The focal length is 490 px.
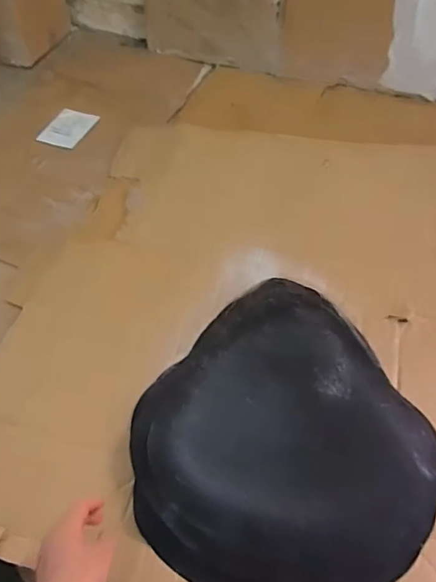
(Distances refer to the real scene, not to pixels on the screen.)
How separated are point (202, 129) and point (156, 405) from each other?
698 mm

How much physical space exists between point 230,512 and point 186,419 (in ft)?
0.394

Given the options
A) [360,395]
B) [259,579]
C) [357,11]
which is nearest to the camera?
[259,579]

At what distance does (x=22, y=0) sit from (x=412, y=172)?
1.057m

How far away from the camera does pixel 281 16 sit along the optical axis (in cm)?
118.7

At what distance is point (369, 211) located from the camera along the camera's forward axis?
90.1cm

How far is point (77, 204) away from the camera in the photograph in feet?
3.139

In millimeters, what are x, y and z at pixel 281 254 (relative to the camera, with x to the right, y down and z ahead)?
(107, -63, 857)

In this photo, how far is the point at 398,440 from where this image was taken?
58.7 cm

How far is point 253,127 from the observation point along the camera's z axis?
1.113m

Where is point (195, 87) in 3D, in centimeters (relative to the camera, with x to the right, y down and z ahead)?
(-5.7, -51.3, 124.5)

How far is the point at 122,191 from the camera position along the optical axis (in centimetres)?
97.3

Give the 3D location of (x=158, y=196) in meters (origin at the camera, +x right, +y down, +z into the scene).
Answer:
(-0.118, -0.184, 0.958)

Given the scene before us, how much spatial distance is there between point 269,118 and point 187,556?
36.10 inches

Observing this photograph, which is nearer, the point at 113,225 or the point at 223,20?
the point at 113,225

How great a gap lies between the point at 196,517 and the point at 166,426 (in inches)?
4.38

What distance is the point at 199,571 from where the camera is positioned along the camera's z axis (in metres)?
0.548

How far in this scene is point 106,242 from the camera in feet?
2.893

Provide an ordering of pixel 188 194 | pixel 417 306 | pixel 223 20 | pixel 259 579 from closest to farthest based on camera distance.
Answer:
pixel 259 579
pixel 417 306
pixel 188 194
pixel 223 20

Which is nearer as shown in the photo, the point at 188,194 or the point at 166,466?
the point at 166,466

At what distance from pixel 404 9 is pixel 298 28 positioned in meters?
0.232

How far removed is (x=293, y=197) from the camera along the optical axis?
95.3 cm
